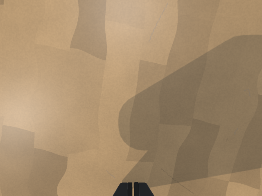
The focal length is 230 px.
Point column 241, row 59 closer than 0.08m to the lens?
no
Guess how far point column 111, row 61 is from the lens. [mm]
105mm
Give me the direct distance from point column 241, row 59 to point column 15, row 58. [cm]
10.4cm
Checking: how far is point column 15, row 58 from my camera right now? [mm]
104mm
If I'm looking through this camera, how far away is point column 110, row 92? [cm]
10.9cm
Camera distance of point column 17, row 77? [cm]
10.7cm
